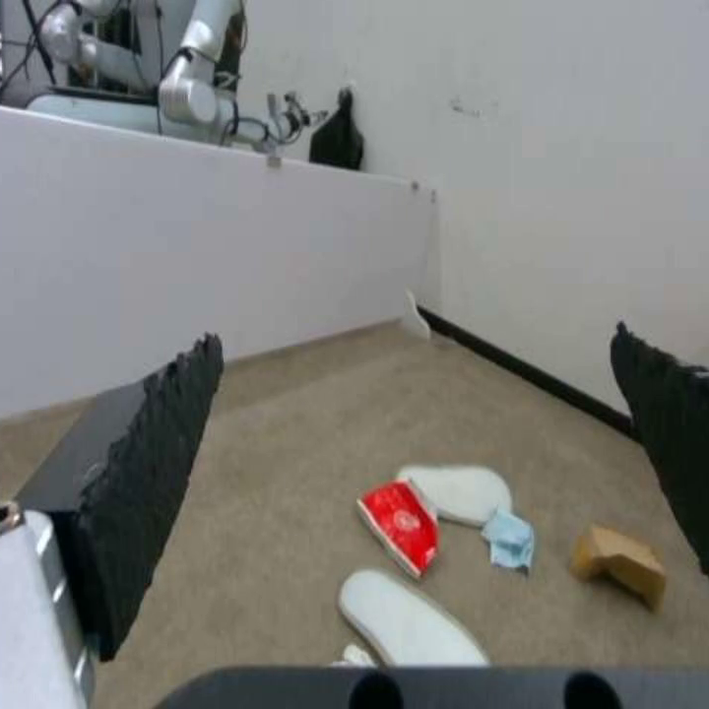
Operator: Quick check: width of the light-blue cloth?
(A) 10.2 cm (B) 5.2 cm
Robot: A
